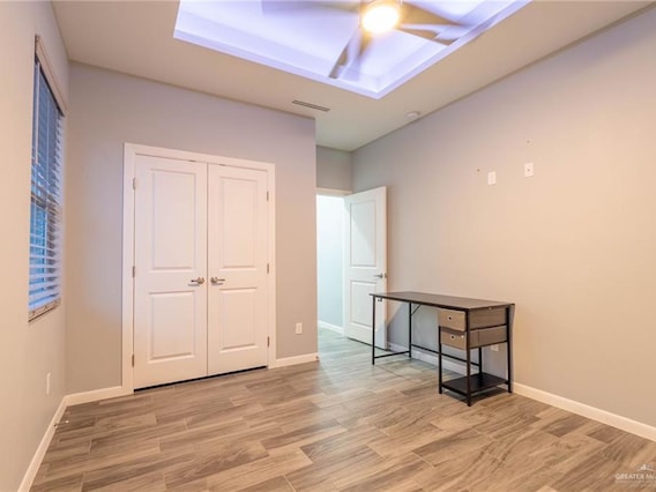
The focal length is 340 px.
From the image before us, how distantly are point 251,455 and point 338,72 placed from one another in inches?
125

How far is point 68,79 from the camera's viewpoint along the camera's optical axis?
2666 mm

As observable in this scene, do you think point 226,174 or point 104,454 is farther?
point 226,174

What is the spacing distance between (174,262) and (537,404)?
3243mm

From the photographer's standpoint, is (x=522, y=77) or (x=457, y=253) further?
(x=457, y=253)

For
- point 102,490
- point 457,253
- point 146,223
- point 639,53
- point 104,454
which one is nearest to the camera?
point 102,490

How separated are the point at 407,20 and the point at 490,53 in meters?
0.71

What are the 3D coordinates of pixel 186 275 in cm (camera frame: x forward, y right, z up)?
(315, -132, -27)

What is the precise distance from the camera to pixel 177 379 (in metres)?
3.09

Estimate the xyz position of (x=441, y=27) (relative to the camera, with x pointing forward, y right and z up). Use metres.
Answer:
(2.68, 0.86, 1.67)

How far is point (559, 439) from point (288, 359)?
2.37 m

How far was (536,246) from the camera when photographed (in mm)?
2888

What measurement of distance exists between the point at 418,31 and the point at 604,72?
1327 mm

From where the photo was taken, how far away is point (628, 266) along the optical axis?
239 centimetres

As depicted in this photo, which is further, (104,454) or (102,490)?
(104,454)

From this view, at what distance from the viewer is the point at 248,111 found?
11.6ft

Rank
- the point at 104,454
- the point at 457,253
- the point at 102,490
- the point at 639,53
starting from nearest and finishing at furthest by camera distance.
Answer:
the point at 102,490 < the point at 104,454 < the point at 639,53 < the point at 457,253

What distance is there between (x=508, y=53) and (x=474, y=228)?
1469mm

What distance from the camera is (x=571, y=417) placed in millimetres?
2562

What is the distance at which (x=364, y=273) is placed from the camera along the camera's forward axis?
4.66 meters

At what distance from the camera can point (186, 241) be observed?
3.15 metres

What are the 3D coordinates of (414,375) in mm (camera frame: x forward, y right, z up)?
(3426, 837, -1274)

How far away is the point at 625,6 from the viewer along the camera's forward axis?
2288mm
